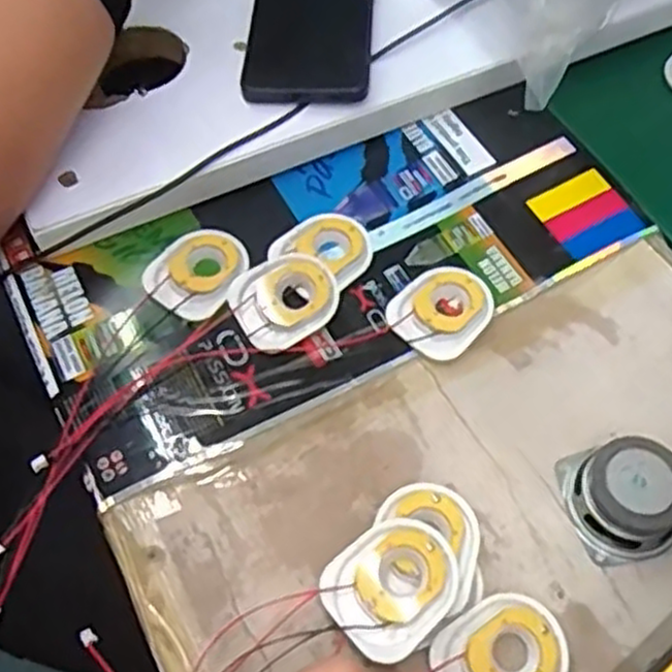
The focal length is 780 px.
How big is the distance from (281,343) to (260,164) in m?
0.122

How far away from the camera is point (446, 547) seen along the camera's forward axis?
352 mm

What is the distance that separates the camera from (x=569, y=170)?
0.481 metres

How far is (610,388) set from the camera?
413 millimetres

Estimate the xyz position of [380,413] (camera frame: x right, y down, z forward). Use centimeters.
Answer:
(2.3, 4.0, 41.0)

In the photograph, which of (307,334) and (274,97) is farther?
(274,97)

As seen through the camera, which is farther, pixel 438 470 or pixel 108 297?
pixel 108 297

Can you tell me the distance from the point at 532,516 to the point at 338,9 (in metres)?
0.431

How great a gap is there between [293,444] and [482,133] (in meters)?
0.241

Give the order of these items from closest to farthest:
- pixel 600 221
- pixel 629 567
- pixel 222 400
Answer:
pixel 629 567 < pixel 222 400 < pixel 600 221

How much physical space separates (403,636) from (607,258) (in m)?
0.242

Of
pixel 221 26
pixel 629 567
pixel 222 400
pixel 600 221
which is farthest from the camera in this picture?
pixel 221 26

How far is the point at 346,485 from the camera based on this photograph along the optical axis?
0.391m

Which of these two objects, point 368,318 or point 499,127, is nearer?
point 368,318

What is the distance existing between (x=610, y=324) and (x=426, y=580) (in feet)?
0.597

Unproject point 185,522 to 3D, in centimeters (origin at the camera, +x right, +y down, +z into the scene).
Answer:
(-7.2, 8.9, 37.9)

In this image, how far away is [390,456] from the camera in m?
0.398

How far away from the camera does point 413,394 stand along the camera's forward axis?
1.364 ft

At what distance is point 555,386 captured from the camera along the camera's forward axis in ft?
1.369

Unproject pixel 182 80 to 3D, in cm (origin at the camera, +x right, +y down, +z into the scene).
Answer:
(-9.8, -16.3, 49.1)

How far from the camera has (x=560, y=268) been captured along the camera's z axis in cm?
44.8

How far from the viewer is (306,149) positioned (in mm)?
485

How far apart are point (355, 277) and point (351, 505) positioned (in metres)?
0.132
